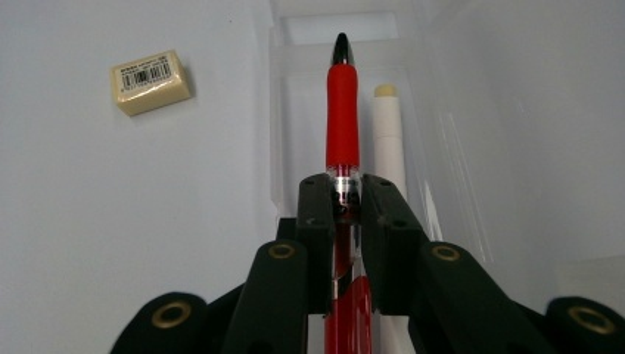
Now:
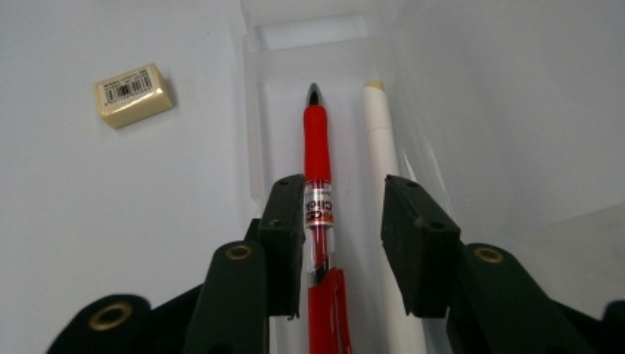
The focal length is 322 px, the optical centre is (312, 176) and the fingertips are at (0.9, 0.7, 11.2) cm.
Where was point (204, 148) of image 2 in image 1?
[222, 143]
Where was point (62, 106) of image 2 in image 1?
[76, 89]
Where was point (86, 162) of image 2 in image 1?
[99, 150]
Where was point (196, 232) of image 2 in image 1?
[211, 234]
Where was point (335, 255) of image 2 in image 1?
[359, 262]
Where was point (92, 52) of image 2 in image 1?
[109, 34]
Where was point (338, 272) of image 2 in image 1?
[363, 279]
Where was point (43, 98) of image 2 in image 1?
[57, 79]
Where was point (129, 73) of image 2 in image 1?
[148, 59]
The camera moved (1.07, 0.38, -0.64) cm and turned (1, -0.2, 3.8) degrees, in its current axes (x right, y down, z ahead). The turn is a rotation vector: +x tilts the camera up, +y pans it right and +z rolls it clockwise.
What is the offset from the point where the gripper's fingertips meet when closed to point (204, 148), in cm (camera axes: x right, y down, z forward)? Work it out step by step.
Match in image 1: (222, 143)
Lens distortion: small
Corrected for the turn = (222, 143) rotated by (-1, 0.2, -3.8) degrees = (222, 155)
Disparity in x = 222 - 204 = 18 px
Pixels from centre = 222 - 312 = -90 px
Depth = (focal length * move right - pixels from centre * move ahead) / disparity = (322 * 1.07 - (-90) * (-0.64)) / 18 = (344.54 - 57.6) / 18 = 286.94 / 18 = 15.9 cm
Right of the camera = (x - centre x) * depth / focal length = (204 - 312) * 15.9 / 322 = -5.3 cm
Down from the camera = (y - centre y) * depth / focal length = (148 - 176) * 15.9 / 322 = -1.4 cm
Offset = (right, down, depth) - fingertips = (-5.3, -1.4, 15.9) - (0.9, 0.7, 11.2) = (-6.2, -2.1, 4.7) cm
Is that point where the fingertips would close? no
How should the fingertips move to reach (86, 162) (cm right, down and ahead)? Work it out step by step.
Match in image 1: (99, 150)
Lens distortion: small
Corrected for the turn = (99, 150) rotated by (-1, 0.2, -3.8) degrees = (100, 170)
Disparity in x = 100 - 86 = 14 px
Pixels from centre = 100 - 312 = -212 px
Depth = (focal length * move right - pixels from centre * move ahead) / disparity = (322 * 1.07 - (-212) * (-0.64)) / 14 = (344.54 - 135.68) / 14 = 208.86 / 14 = 14.9 cm
Right of the camera ≈ -10.6 cm
Down from the camera ≈ -0.6 cm
Offset = (right, down, depth) - fingertips = (-10.6, -0.6, 14.9) - (0.9, 0.7, 11.2) = (-11.5, -1.3, 3.7) cm
Is that point where the fingertips would close? no
